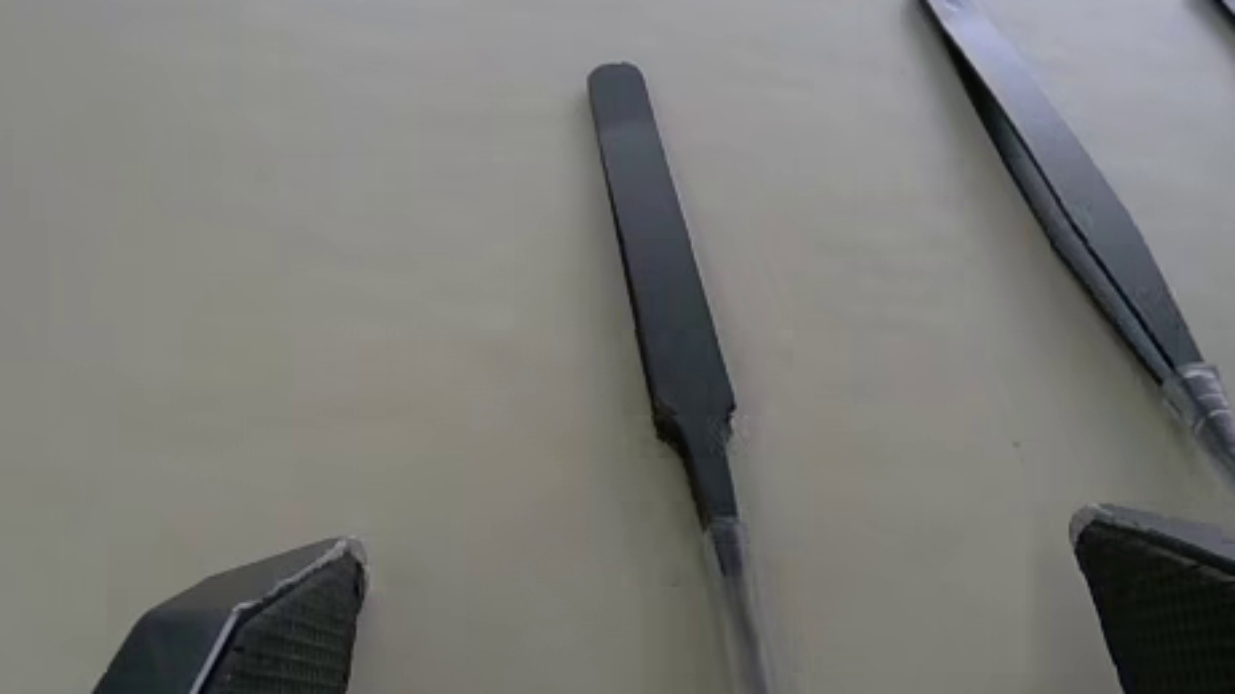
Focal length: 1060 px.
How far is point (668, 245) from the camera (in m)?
0.132
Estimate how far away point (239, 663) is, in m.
0.070
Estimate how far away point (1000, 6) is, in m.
0.180
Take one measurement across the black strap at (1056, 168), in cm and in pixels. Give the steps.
True span ≈ 1.1 cm
Edge pixels: (1020, 192), (1083, 151)
Span in pixels = √((1083 - 1020)² + (192 - 151)²) = 75 px
